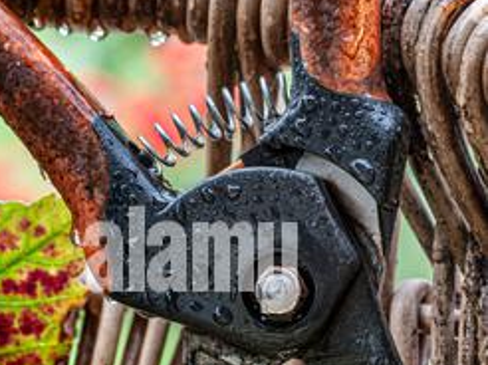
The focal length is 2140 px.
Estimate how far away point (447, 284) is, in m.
0.42
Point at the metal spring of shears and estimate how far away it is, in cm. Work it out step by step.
Location: (221, 120)
Edge pixels: (145, 151), (288, 90)
Span in pixels = √((288 - 145)² + (151 - 90)²) = 155 px
Actual span ≈ 3.0 cm
Distance = focal length · actual span / span in pixels = 2140 · 3.0 / 155 = 41.4 cm
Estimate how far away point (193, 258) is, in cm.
38.2
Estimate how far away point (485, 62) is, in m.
0.39
